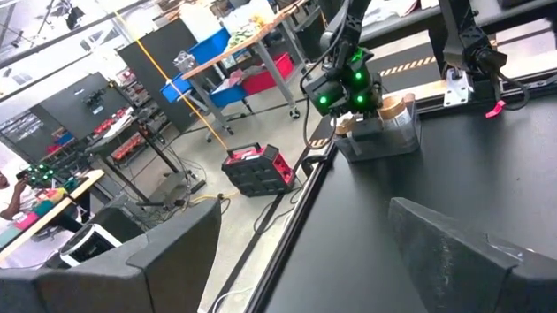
[request] Under 20 cm from the camera, the point at (378, 290)?
[reply] Nope.
[request] Of the point at (329, 280) and the point at (178, 121), which lies nearer to the camera?
[reply] point at (329, 280)
[request] Which is closer to where the photo was taken from, the point at (100, 193) or the point at (429, 99)?
[reply] point at (429, 99)
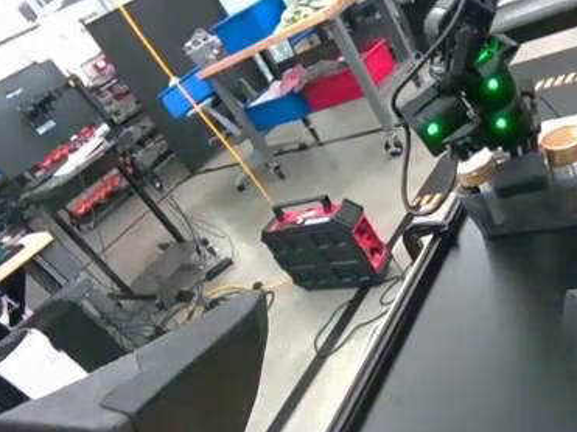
[request] Under 180 cm from the camera, the point at (380, 8)?
[reply] Nope.
[request] Of the point at (274, 3) and the point at (336, 112), which lies nearer to the camera?
[reply] point at (274, 3)
[request] Which is closer to where the photo was taken from, the point at (95, 14) or the point at (339, 28)?
[reply] point at (339, 28)
